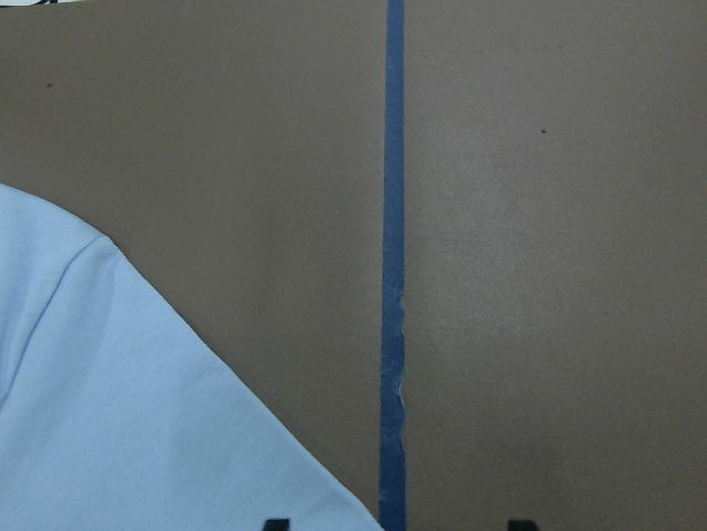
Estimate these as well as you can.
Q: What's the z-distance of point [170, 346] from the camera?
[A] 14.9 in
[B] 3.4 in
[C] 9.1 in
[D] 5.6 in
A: [C]
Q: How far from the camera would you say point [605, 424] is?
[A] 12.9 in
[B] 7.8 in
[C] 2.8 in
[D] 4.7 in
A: [B]
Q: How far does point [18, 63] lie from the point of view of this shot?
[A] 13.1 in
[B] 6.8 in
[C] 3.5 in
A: [A]
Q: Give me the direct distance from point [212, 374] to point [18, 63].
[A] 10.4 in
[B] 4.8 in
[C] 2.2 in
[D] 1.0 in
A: [A]
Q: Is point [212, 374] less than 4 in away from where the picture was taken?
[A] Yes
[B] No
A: [B]
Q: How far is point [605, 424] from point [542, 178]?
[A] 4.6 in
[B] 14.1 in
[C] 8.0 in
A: [A]
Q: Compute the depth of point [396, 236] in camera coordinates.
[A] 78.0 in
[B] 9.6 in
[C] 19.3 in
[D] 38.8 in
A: [B]
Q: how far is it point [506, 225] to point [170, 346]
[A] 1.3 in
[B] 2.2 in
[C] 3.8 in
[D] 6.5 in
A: [D]
